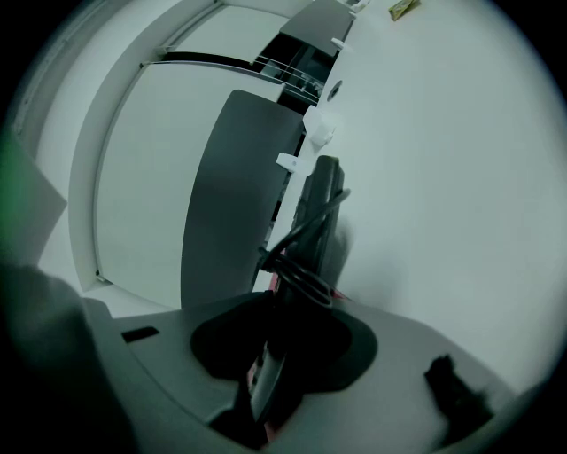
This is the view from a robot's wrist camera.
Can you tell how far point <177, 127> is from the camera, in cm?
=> The depth is 38.6 cm.
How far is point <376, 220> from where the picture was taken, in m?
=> That's 0.104 m.
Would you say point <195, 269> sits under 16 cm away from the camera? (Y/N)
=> N
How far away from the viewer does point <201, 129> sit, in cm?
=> Close to 41.8 cm.
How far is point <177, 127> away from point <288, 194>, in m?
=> About 0.561 m.
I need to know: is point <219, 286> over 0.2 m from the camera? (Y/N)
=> Y
